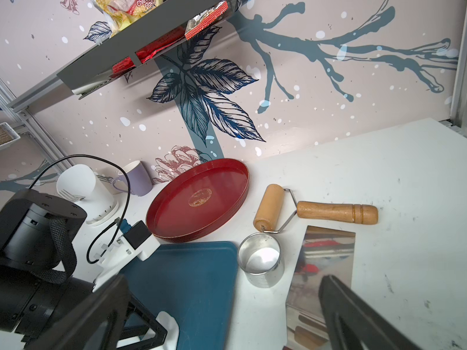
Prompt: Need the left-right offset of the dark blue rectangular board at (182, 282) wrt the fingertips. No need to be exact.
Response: Left 7 centimetres

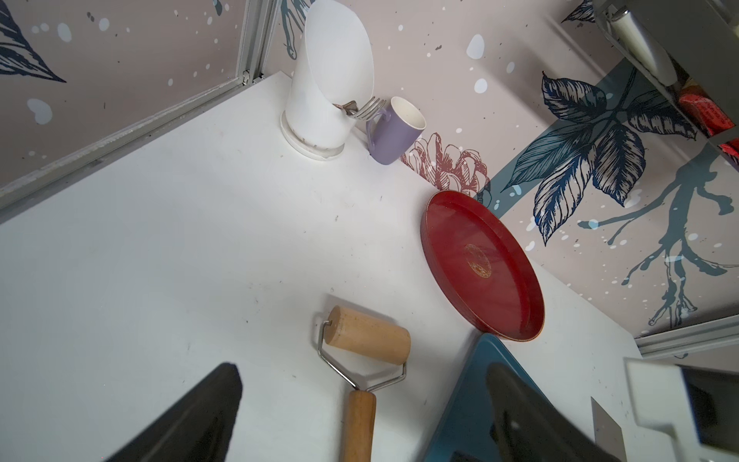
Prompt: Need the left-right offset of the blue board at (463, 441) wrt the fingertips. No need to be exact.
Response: Right 11 centimetres

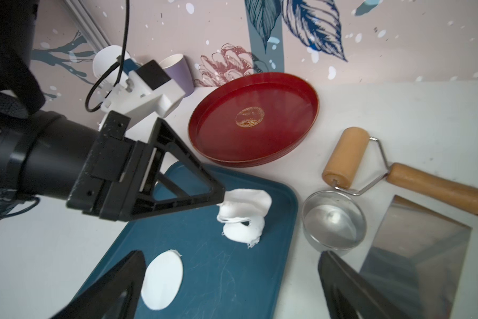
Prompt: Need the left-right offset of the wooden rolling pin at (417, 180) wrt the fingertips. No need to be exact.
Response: Right 23 centimetres

